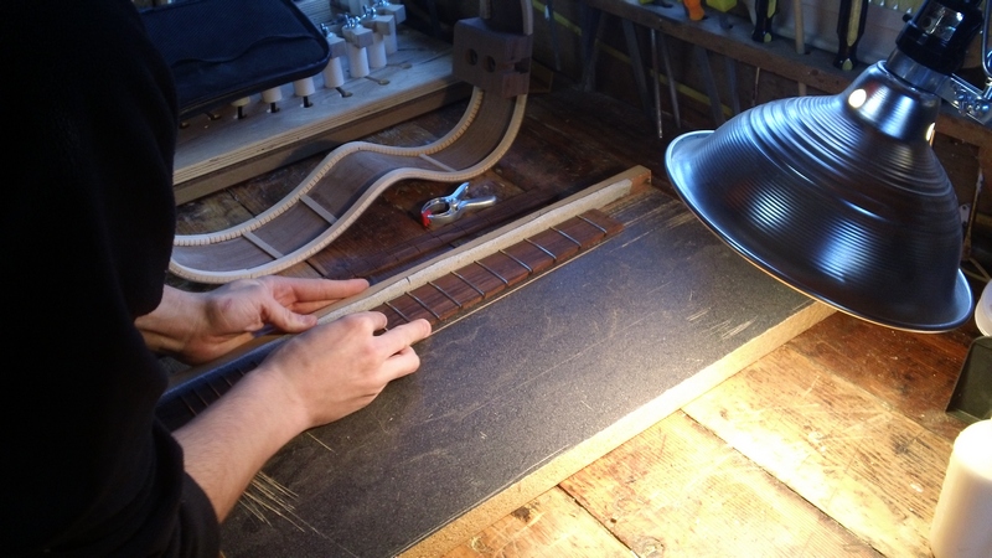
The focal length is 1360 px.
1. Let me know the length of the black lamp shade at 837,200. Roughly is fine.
26 cm
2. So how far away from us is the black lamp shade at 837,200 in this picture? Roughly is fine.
108 cm
